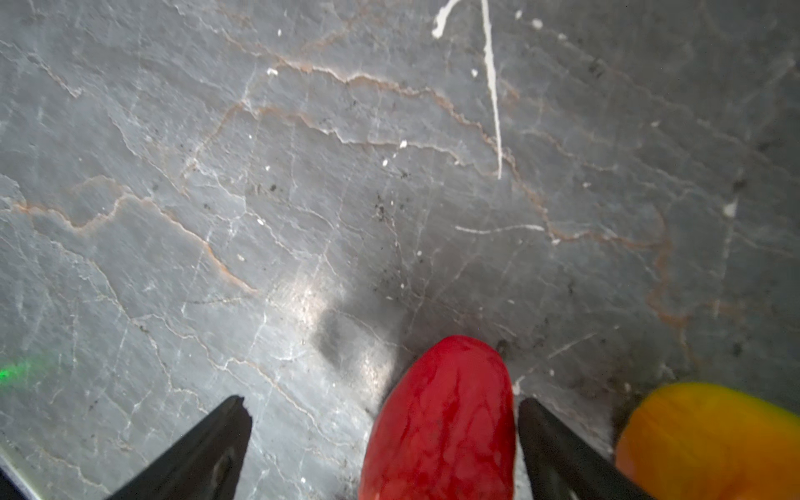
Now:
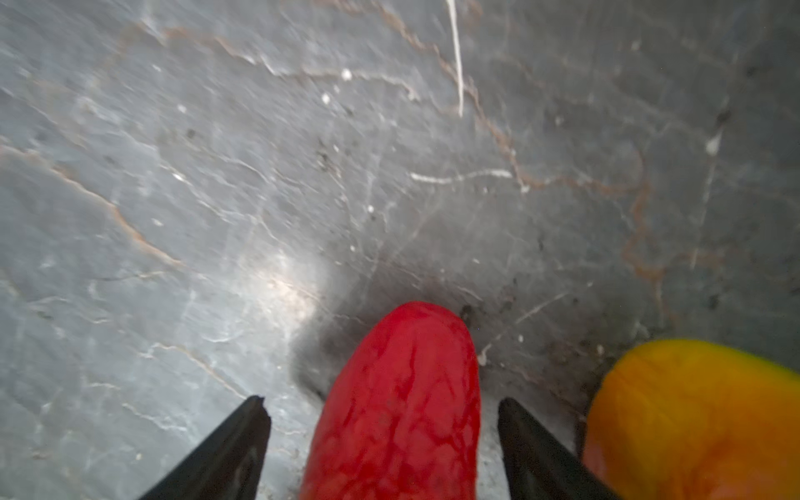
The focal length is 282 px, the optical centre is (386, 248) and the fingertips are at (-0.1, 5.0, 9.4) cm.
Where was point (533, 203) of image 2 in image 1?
[563, 254]
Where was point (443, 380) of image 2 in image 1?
[483, 406]
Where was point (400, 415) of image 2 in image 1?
[448, 434]
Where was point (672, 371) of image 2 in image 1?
[693, 413]
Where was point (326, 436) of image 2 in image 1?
[382, 448]
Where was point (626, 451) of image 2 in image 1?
[651, 482]
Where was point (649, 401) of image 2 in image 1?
[672, 438]
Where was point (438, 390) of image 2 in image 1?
[480, 415]
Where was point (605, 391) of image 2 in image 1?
[632, 426]
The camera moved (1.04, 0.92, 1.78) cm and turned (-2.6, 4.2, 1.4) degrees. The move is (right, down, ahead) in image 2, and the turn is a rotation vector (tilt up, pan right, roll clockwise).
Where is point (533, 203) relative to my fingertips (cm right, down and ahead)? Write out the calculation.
Same point in image 1: (563, 254)
Lens distortion: small
Without the rotation = (563, 254) rotated by (2.6, -4.2, -1.4) degrees = (535, 237)
Shift in y = 237 - 203 = 34 px
Pixels from centre = 237 - 248 = -11 px
Depth = (focal length · move down - pixels from centre · move ahead) / shift = (282 · 0.92 - (-11) · 1.78) / 34 = (259.44 - (-19.58)) / 34 = 279.02 / 34 = 8.2 cm
Right of the camera = (x - centre x) · depth / focal length = (533 - 386) · 8.2 / 282 = 4.3 cm
Down from the camera = (y - centre y) · depth / focal length = (203 - 248) · 8.2 / 282 = -1.3 cm
From the fingertips = (right, down, depth) - fingertips = (4.3, -1.3, 8.2) - (-0.1, 5.0, 9.4) = (4.4, -6.3, -1.2) cm
Between the fingers? no
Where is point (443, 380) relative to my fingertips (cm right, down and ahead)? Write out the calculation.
Same point in image 1: (483, 406)
Lens distortion: small
Without the rotation = (483, 406) rotated by (2.6, -4.2, -1.4) degrees = (462, 384)
Shift in x = 462 - 443 = 19 px
Pixels from centre = 462 - 386 = 76 px
Depth = (focal length · move right - pixels from centre · move ahead) / shift = (282 · 1.04 - 76 · 1.78) / 19 = (293.28 - 135.28) / 19 = 158 / 19 = 8.3 cm
Right of the camera ≈ 1.7 cm
Down from the camera ≈ 3.6 cm
From the fingertips = (right, down, depth) - fingertips = (1.7, 3.6, 8.3) - (-0.1, 5.0, 9.4) = (1.8, -1.4, -1.1) cm
Between the fingers? maybe
